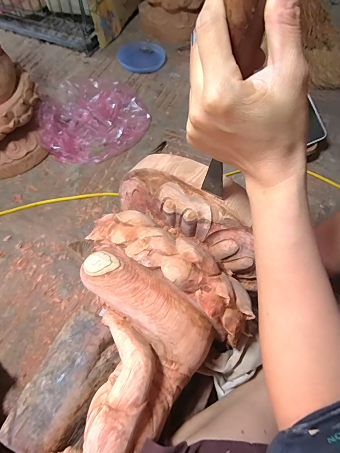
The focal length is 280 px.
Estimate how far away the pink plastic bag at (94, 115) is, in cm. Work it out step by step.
Opposite edges: (38, 120), (151, 120)
Actual span ≈ 26.6 cm
Span in pixels = 151 - 38 = 113 px
Distance from the camera = focal length · actual span / span in pixels = 280 · 26.6 / 113 = 65.9 cm
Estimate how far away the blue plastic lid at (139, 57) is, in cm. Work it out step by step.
Opposite edges: (118, 59), (166, 56)
Actual span ≈ 14.5 cm
Span in pixels = √((166 - 118)² + (59 - 56)²) = 48 px
Distance from the camera = focal length · actual span / span in pixels = 280 · 14.5 / 48 = 84.6 cm
